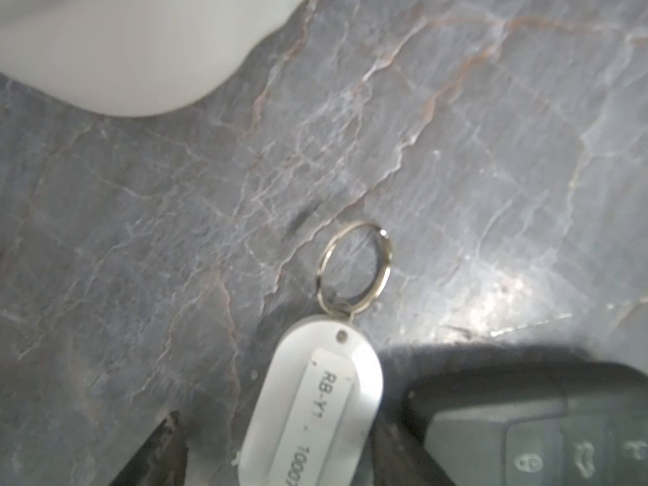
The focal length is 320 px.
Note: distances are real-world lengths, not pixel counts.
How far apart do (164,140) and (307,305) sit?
6.3 cm

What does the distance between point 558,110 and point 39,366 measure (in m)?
0.169

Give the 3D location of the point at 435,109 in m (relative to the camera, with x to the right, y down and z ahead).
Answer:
(0.031, -0.036, 0.100)

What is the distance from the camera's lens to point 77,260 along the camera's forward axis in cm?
8.9

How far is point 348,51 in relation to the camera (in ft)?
0.316

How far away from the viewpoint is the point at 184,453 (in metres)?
0.088

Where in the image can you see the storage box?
[97,38]

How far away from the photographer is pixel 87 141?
8.8cm

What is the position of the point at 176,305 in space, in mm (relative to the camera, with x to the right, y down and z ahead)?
(-45, 18, 92)

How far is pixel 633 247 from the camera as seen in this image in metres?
0.107

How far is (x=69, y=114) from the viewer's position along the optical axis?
8.7 centimetres

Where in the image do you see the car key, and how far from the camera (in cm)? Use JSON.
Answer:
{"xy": [544, 451], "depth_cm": 8.8}

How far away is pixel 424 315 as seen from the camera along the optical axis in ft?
0.331

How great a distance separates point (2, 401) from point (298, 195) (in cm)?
10.9

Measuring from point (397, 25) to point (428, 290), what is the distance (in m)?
0.072

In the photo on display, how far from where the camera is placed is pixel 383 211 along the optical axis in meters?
0.099
